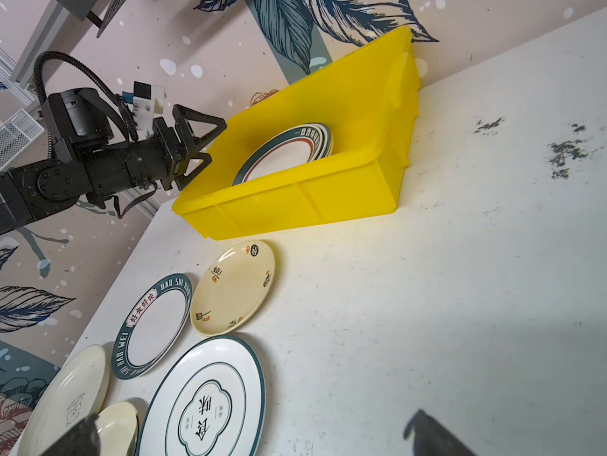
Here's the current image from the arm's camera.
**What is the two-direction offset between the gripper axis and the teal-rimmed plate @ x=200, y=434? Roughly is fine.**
Left by 59 mm, down by 233 mm.

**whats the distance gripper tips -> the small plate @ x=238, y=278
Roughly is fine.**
381 mm.

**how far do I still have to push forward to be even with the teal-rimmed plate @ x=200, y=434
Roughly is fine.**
162 mm.

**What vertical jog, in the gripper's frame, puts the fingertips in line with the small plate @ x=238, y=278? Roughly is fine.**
Down by 159 mm.

